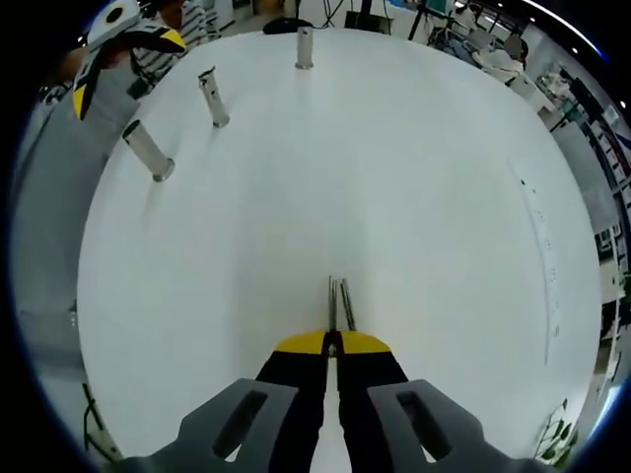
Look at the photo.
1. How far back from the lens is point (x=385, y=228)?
The camera is 5.9in from point (x=385, y=228).
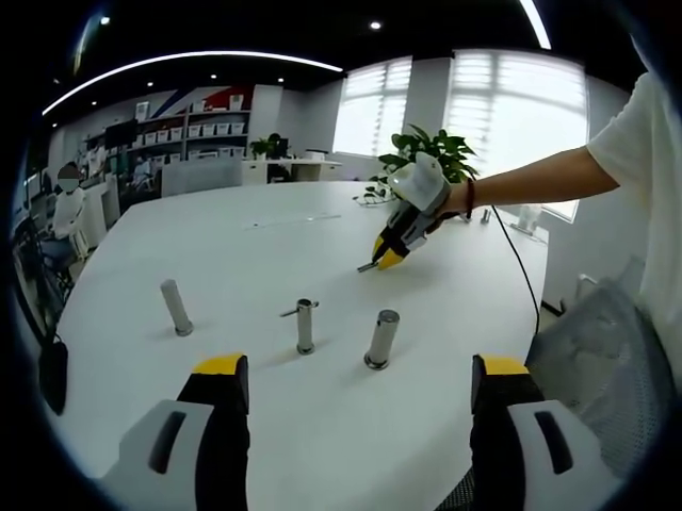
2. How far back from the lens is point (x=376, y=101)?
The camera is 119.7in from point (x=376, y=101).
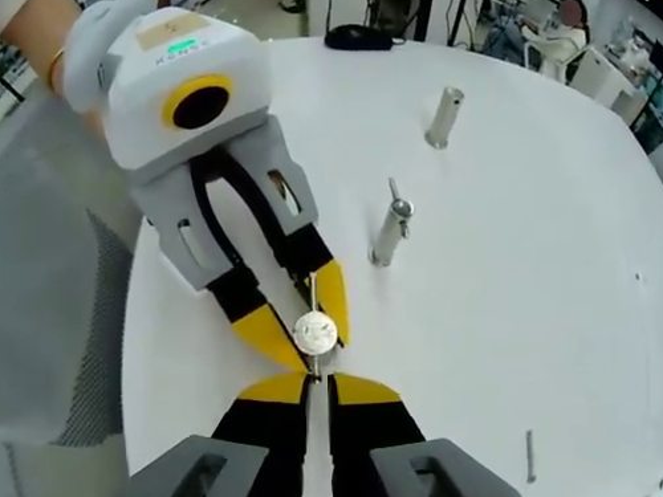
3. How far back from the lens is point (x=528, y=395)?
The camera is 6.2in from point (x=528, y=395).
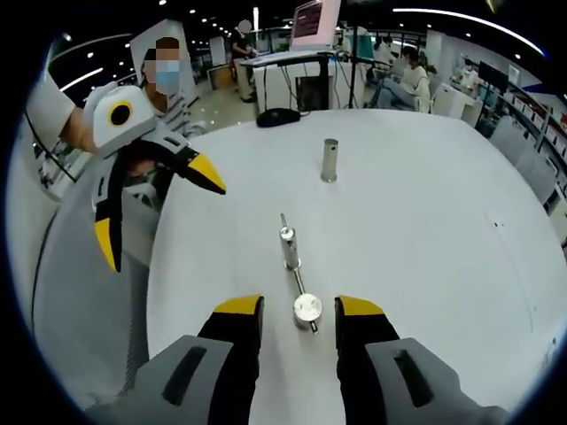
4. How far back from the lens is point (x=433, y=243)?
The camera is 7.8in from point (x=433, y=243).
